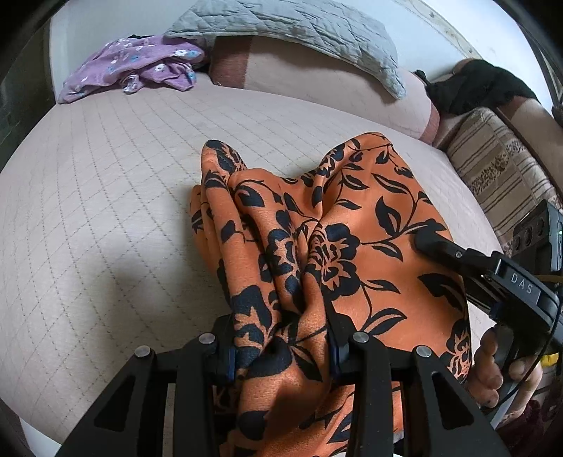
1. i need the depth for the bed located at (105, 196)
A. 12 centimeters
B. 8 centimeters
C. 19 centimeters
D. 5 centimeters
C.
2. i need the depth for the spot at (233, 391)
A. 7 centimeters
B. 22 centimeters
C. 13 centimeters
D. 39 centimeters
A.
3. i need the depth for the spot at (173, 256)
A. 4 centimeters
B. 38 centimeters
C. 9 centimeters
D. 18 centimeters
D.
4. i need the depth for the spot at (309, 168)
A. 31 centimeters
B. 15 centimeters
A.
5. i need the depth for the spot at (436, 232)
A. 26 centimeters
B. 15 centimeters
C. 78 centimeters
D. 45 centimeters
B.
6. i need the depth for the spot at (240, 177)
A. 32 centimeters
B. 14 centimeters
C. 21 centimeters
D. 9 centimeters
B.
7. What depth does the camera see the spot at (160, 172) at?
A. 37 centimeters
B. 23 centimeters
B.
